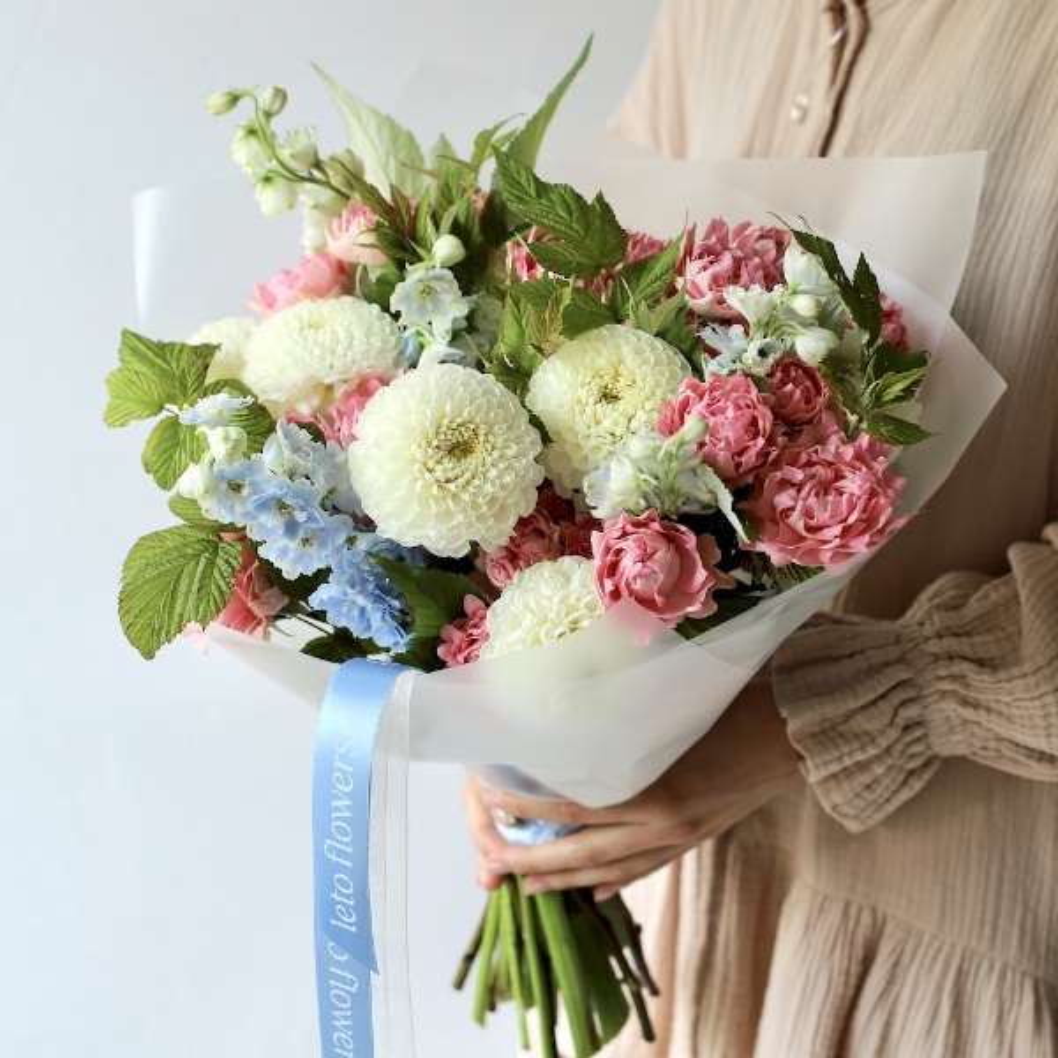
**Question:** Calculate the distance from the pink spray rose at (826,501) to the green leaf at (545,115). No need to be exact.
**Answer:** 28 centimetres

**Question:** Can you measure pixel (774,178) to pixel (866,39)? No need to be exact.
**Answer:** 17 centimetres

**Question:** The white dahlia bloom at (445,461) from pixel (993,103), distance? No need to be exact.
**Answer:** 42 centimetres

**Question:** Looking at this photo, what's the depth of the white dahlia bloom at (445,461)? No need to be exact.
**Answer:** 83 centimetres

**Question:** Pixel (866,39): less than 200 centimetres from camera? Return a boolean.
**Answer:** true

**Question:** Which one is closer up, the pink spray rose at (826,501) or the green leaf at (545,115)?
**Answer:** the pink spray rose

